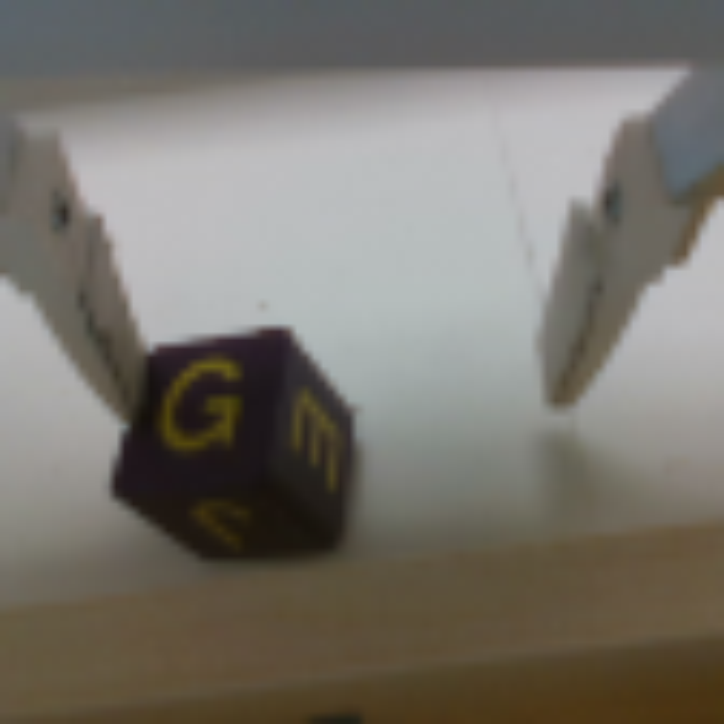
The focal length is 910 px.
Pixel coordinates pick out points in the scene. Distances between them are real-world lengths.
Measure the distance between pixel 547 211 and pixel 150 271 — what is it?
108 mm

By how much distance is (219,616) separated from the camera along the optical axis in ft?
0.415

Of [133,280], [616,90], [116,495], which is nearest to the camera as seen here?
[116,495]

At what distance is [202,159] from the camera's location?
264 mm

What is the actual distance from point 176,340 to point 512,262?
89mm

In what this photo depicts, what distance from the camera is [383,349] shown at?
22.6cm

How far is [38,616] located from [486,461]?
0.109 m

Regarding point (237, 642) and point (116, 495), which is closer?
point (237, 642)

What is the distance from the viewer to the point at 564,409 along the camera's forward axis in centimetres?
21.1

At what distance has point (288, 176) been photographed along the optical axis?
25.8 cm

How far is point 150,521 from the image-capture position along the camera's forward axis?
0.181 m

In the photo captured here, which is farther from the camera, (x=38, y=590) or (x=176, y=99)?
(x=176, y=99)

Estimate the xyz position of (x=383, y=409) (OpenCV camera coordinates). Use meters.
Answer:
(0.003, 0.011, 0.218)

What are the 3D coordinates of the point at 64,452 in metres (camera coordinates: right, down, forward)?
(-0.073, 0.021, 0.218)

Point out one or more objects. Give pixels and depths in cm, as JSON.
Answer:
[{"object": "purple block", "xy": [237, 443], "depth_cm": 17.2}]

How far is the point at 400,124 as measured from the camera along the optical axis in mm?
266

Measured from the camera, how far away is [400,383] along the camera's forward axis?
8.70 inches
